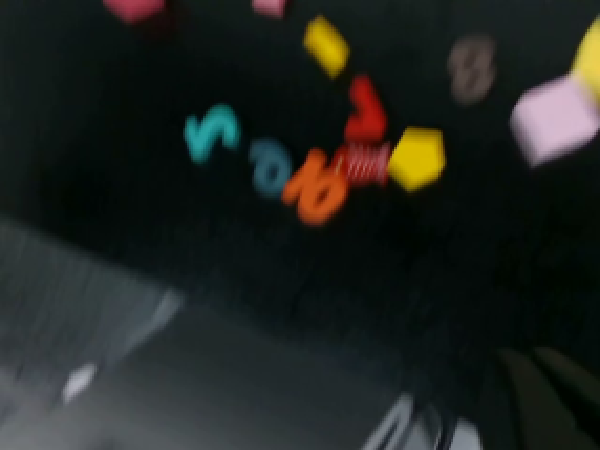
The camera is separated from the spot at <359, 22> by 39cm.
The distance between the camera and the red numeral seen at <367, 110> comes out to 38cm.
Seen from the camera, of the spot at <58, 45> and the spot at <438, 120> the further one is the spot at <58, 45>.
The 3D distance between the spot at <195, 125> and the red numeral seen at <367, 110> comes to 13cm.
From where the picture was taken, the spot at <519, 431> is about 8cm away.
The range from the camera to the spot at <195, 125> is 42cm.
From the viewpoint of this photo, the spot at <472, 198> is 37cm away.
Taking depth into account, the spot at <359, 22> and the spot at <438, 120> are 9cm apart.
